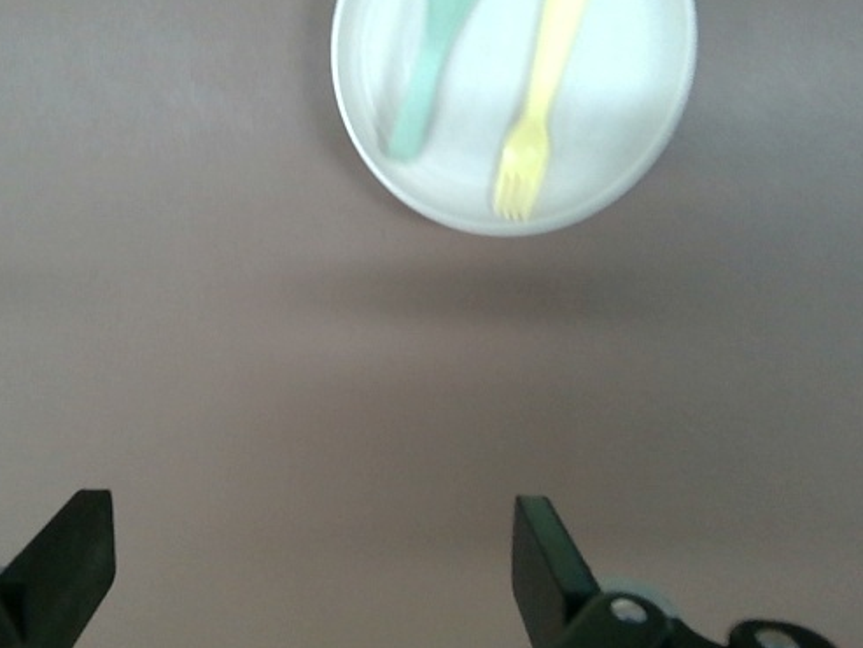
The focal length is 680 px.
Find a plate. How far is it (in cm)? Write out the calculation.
Location: (629, 72)
Opposite edges: (331, 43), (695, 43)
Apparent size = 695 - 331 = 364 px
Physical size ≈ 20.3 cm
Depth = focal length · physical size / apparent size = 680 · 20.3 / 364 = 37.9 cm
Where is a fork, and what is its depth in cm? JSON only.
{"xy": [524, 156], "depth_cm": 39.9}
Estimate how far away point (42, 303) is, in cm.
42.9
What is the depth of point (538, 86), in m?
0.390
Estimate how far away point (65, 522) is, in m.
0.132
